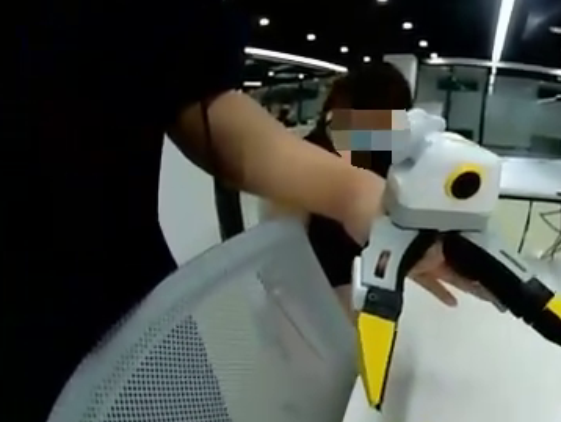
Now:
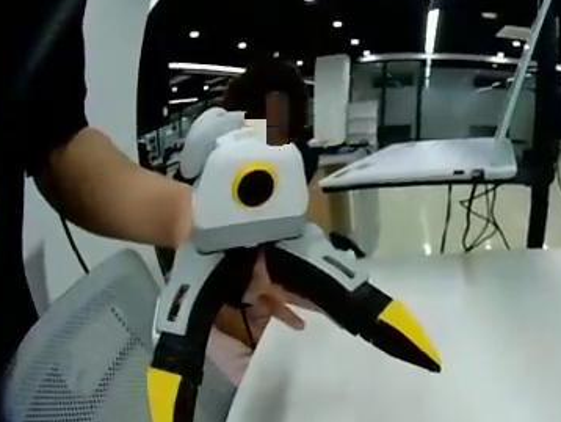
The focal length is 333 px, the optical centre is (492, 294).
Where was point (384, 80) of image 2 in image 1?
[450, 84]
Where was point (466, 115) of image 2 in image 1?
[527, 124]
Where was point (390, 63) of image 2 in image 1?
[457, 67]
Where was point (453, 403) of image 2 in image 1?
[554, 370]
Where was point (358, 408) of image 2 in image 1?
[481, 367]
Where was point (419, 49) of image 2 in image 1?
[486, 57]
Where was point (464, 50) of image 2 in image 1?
[530, 62]
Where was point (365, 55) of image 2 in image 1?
[432, 58]
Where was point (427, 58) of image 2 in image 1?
[492, 66]
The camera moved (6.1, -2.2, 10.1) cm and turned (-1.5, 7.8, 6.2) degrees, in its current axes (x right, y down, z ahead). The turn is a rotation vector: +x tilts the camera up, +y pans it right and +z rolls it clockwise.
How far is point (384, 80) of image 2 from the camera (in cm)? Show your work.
In image 1: (450, 84)
Lens distortion: too large to triangulate
Depth ≈ 454.7 cm
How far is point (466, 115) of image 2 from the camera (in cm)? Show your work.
In image 1: (527, 124)
Lens distortion: too large to triangulate
Depth ≈ 483.3 cm
